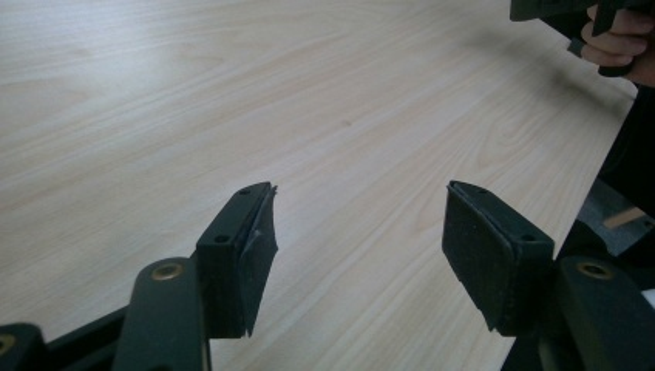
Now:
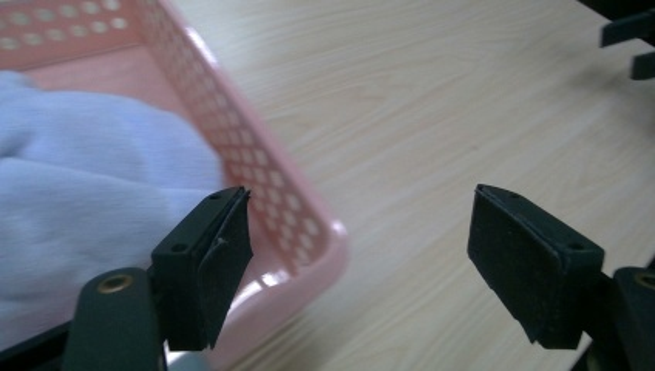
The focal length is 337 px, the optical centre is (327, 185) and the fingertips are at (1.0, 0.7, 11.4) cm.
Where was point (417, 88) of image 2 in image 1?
[275, 49]
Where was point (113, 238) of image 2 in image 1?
out of view
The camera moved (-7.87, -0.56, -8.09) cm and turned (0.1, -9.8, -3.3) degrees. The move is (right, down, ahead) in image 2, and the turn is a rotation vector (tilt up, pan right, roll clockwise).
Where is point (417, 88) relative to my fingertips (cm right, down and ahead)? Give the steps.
In image 1: (275, 49)
Lens distortion: small
Corrected for the turn = (275, 49) rotated by (-0.1, 9.8, 3.3) degrees = (341, 50)
Disparity in x = 341 - 417 = -76 px
Pixels from centre = 341 - 327 = 14 px
Depth = (focal length · move right - pixels from centre · move ahead) / disparity = (337 · (-7.87) - 14 · (-8.09)) / (-76) = (-2652.19 - (-113.26)) / (-76) = -2538.93 / (-76) = 33.4 cm
Right of the camera = (x - centre x) · depth / focal length = (417 - 327) · 33.4 / 337 = 8.9 cm
Down from the camera = (y - centre y) · depth / focal length = (88 - 185) · 33.4 / 337 = -9.6 cm
From the fingertips = (right, down, depth) - fingertips = (8.9, -9.6, 33.4) - (1.0, 0.7, 11.4) = (7.9, -10.3, 22.0) cm
Is that point where the fingertips would close? no
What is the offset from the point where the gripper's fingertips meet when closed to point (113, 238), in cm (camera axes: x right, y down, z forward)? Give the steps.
In image 1: out of view, so can't triangulate
Depth by eye ≈ 15.6 cm
Right of the camera = (x - centre x) · depth / focal length = (113 - 327) · 15.6 / 337 = -9.9 cm
Down from the camera = (y - centre y) · depth / focal length = (238 - 185) · 15.6 / 337 = 2.5 cm
From the fingertips = (right, down, depth) - fingertips = (-9.9, 2.5, 15.6) - (1.0, 0.7, 11.4) = (-10.9, 1.8, 4.2) cm
Is that point where the fingertips would close? no
